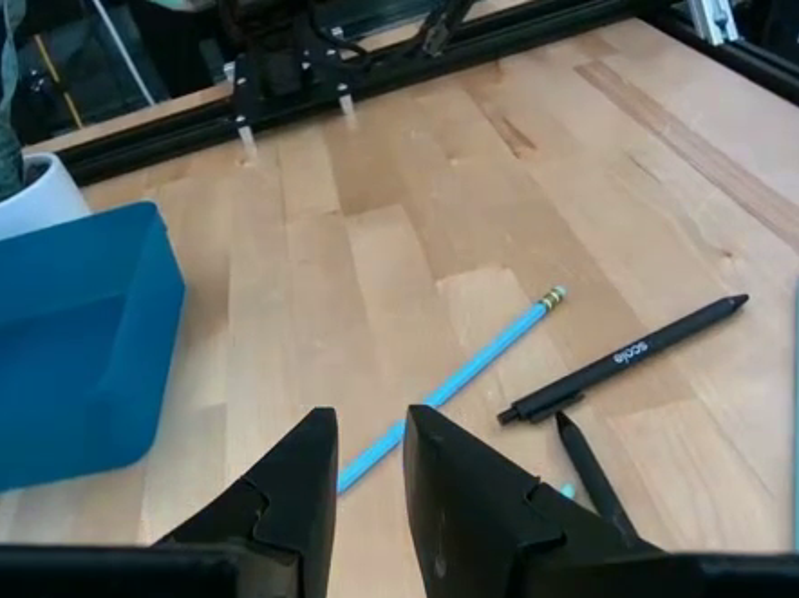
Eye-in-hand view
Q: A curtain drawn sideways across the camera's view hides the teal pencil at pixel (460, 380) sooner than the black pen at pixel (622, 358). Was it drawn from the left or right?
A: left
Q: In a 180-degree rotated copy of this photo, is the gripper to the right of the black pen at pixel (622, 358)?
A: yes
